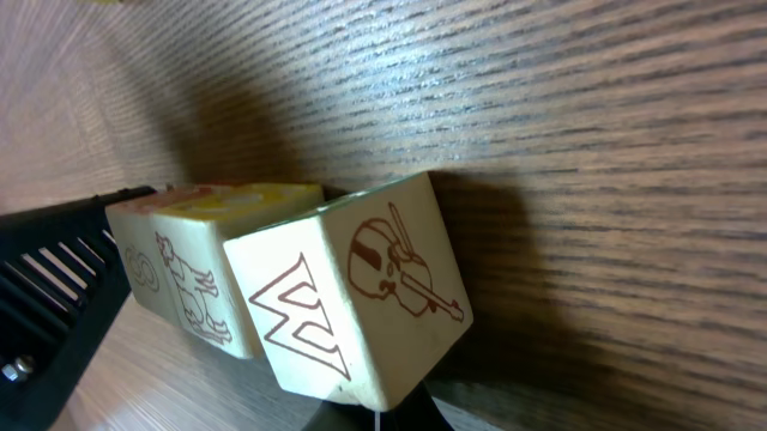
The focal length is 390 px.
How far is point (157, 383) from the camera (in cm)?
24.5
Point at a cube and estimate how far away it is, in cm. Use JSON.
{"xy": [348, 274], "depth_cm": 5.5}
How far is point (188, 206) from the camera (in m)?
0.087
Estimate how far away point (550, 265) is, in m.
0.065
